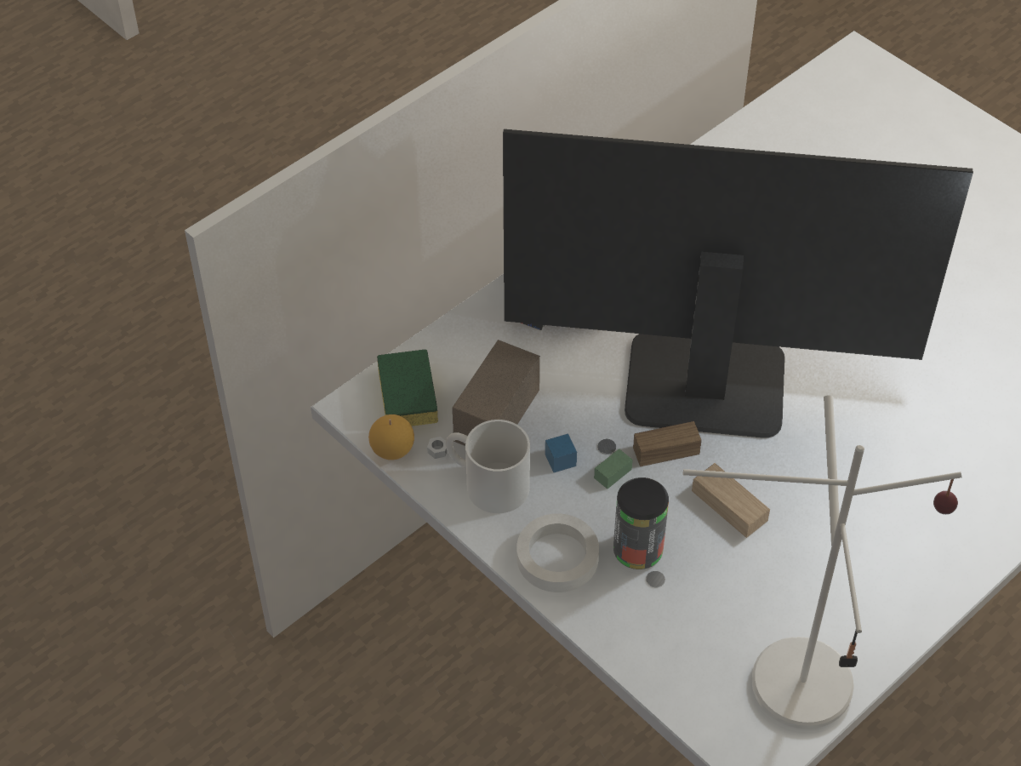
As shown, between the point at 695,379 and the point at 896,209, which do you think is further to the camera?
the point at 695,379

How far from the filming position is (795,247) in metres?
2.318

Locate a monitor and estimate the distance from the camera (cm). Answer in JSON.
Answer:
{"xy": [723, 262], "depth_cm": 233.1}

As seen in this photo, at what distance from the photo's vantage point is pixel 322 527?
321.3cm

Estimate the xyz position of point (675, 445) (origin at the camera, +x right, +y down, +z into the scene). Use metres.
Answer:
(0.224, 0.085, 2.454)

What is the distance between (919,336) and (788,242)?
0.250 metres

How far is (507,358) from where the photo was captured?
249.4cm

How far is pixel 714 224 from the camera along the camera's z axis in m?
2.304

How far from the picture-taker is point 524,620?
131.70 inches

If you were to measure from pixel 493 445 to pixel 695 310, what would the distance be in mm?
328

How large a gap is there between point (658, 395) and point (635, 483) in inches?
10.36

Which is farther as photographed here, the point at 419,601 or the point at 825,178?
the point at 419,601

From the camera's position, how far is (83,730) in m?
3.204

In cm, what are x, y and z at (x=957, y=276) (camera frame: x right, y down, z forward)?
(66.8, -15.9, 269.4)

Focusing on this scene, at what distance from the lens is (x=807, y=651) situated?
219.2cm

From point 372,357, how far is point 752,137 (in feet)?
2.357

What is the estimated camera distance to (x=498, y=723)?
321.1cm

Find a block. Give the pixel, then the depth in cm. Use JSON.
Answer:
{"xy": [732, 501], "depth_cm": 239.9}

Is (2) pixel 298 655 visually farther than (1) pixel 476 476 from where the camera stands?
Yes
